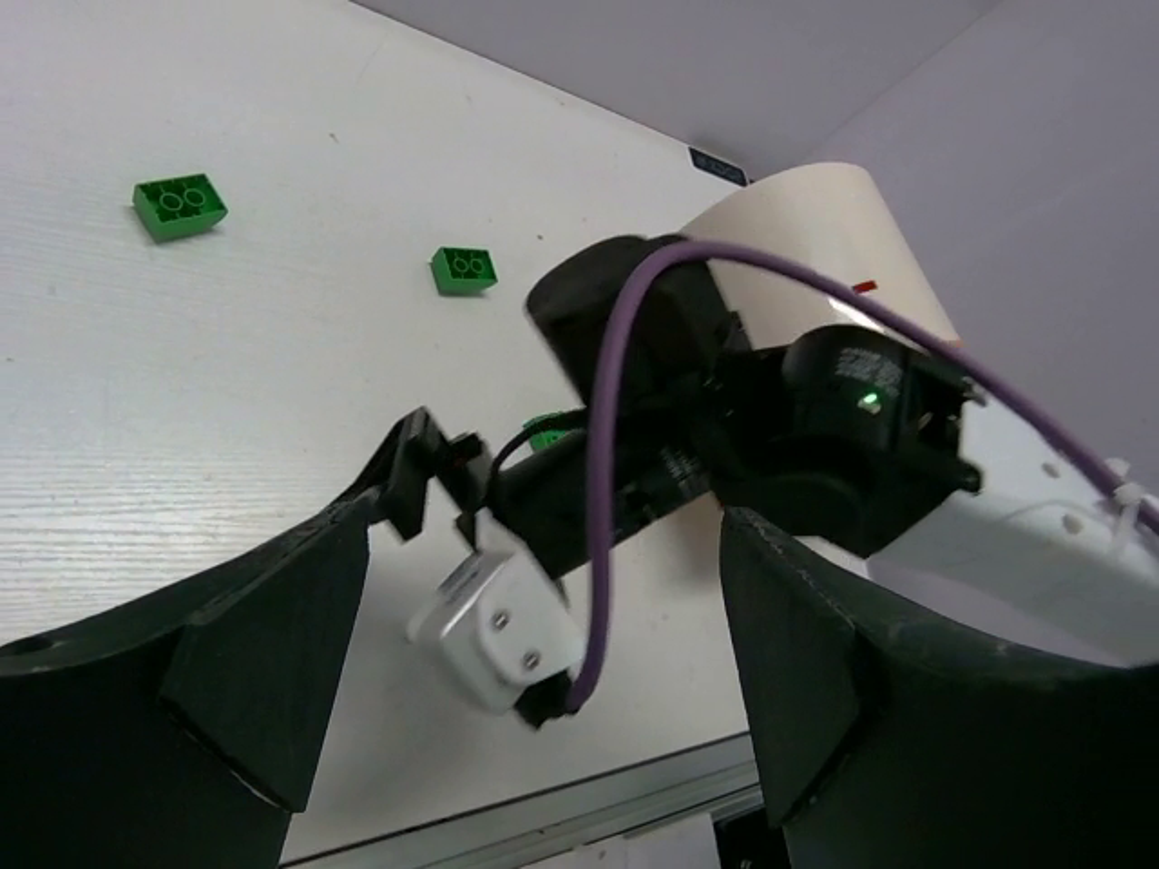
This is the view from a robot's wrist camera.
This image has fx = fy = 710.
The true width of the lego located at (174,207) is 54 millimeters.
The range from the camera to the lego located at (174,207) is 476 millimeters.
